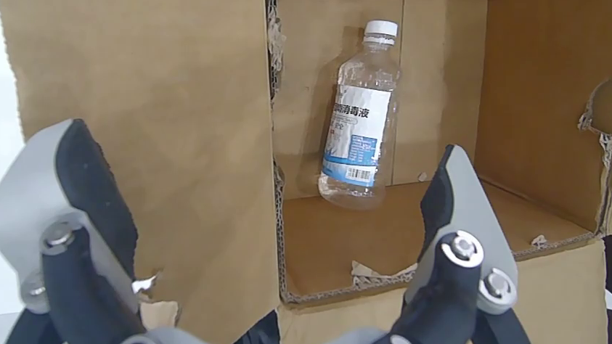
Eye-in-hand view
From where the picture was taken, the bottle at (351, 179) is about 32.5 cm away.
The object referred to as the bottle at (351, 179) is roughly 18.1 cm long.
To grasp the bottle at (351, 179), the gripper must open about 5.7 cm.
